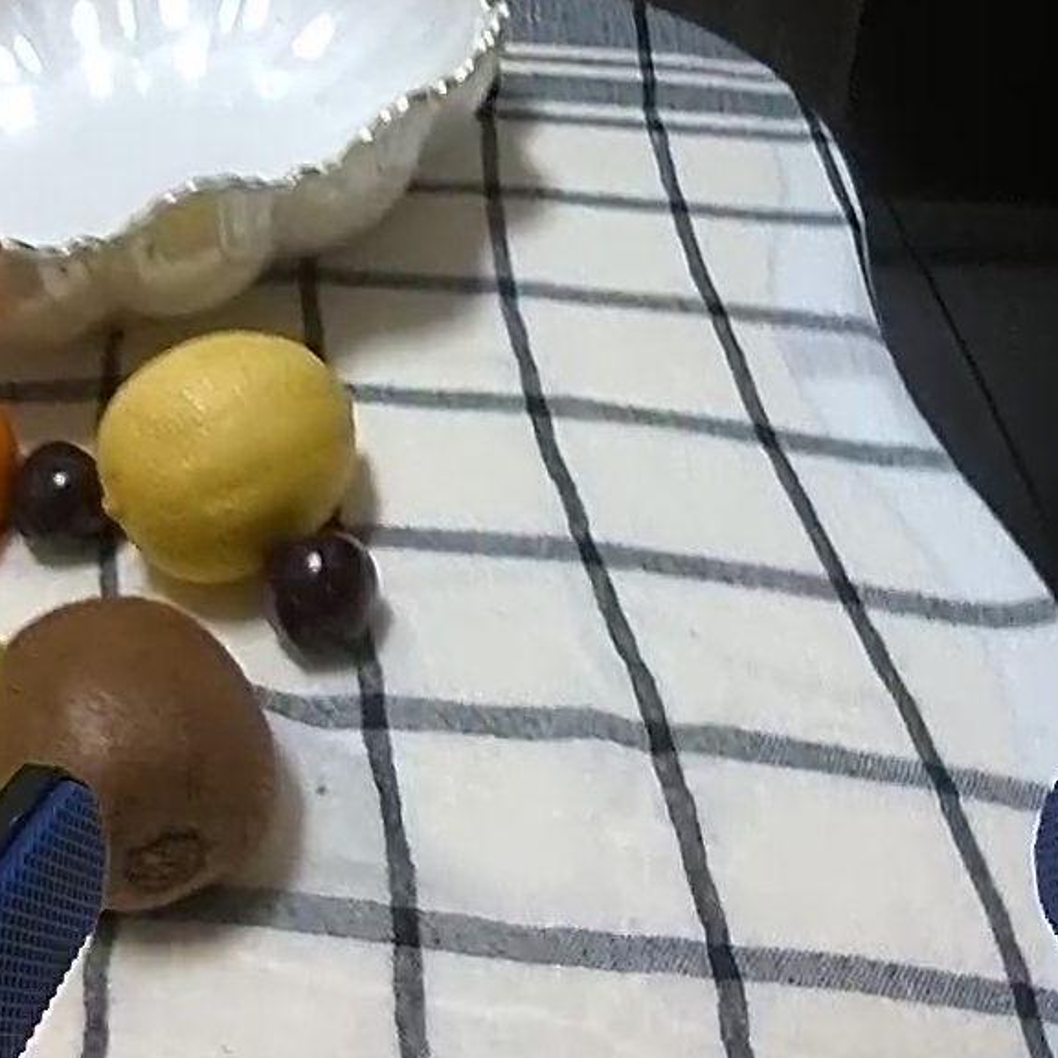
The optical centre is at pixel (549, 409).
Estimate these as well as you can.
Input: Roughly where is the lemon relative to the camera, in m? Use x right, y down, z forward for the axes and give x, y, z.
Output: (-0.074, 0.002, 0.235)
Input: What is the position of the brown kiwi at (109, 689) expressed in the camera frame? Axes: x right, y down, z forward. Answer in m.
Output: (-0.083, 0.045, 0.188)
